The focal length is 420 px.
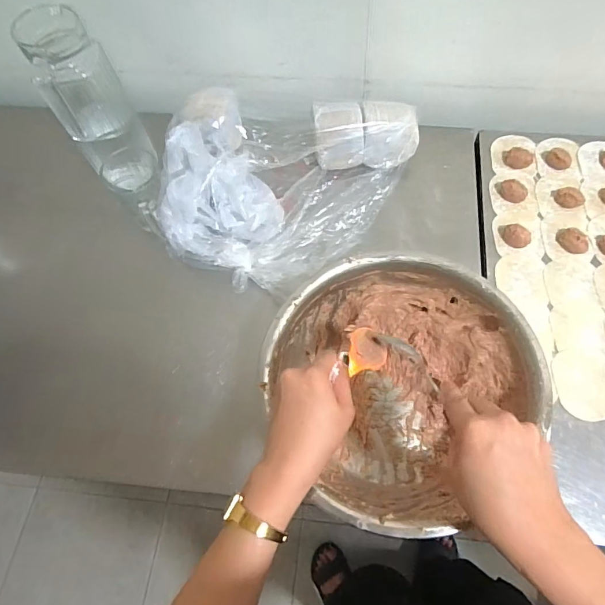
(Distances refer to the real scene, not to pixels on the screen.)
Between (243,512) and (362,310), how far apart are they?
273 millimetres

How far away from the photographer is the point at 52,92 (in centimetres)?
50.3

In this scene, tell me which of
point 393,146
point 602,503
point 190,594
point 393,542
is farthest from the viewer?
point 393,542

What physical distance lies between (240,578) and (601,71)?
2.878ft

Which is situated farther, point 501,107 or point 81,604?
point 81,604

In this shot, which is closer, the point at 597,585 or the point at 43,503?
the point at 597,585

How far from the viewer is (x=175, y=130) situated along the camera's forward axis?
60.4 centimetres

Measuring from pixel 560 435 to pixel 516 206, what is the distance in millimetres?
339

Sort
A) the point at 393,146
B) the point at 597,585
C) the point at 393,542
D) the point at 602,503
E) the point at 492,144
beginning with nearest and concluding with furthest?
the point at 597,585 → the point at 602,503 → the point at 393,146 → the point at 492,144 → the point at 393,542

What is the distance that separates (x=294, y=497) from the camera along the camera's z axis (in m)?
0.330

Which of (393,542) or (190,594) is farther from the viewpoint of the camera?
(393,542)

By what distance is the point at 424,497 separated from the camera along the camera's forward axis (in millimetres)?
453

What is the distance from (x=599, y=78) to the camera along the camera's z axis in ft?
2.241

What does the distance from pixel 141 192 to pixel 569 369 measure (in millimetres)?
623

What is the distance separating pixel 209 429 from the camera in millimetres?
543

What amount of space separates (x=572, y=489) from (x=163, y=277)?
2.055 feet

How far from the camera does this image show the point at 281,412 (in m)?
0.351

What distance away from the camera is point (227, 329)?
1.958 ft

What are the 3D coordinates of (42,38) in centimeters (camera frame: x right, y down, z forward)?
(-29.3, -29.9, 50.0)

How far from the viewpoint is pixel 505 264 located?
0.590m

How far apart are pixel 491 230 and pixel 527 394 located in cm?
28.4

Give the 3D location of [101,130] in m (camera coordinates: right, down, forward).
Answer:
(-0.278, -0.238, 0.608)

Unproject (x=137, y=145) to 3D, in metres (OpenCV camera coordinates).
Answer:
(-0.248, -0.237, 0.657)
